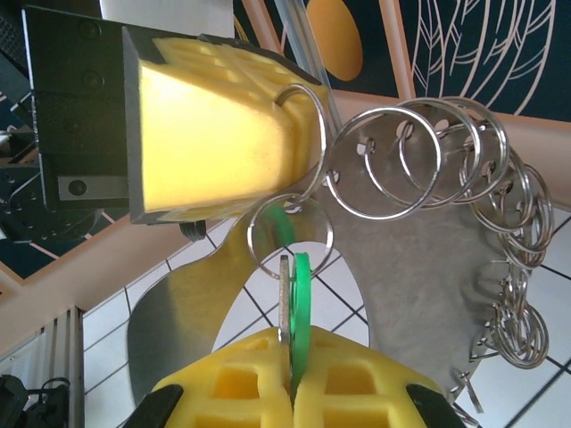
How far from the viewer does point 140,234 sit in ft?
2.50

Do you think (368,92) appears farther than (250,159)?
Yes

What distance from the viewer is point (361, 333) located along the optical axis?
0.45 metres

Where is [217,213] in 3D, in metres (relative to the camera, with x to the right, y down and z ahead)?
(-0.018, -0.001, 0.091)

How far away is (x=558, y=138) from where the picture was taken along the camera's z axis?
44.9 cm

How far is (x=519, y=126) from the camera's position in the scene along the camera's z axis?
48.4 cm

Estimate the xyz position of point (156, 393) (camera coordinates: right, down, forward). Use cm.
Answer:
(-2.3, 3.1, 6.1)

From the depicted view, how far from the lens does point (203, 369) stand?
69mm

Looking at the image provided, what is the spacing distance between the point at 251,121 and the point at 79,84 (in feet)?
0.26

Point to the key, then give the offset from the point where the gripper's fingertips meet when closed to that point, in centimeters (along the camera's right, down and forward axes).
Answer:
(300, 287), offset (0.1, -2.1, -2.7)

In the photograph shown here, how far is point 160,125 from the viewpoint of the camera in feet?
0.25

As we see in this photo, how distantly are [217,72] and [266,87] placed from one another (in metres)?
0.01

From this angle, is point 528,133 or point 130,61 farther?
point 528,133

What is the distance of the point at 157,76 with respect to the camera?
0.07 m

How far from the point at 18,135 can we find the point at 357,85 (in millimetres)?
639

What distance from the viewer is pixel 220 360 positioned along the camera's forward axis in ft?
0.24

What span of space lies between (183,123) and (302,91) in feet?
0.10

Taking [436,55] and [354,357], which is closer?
[354,357]
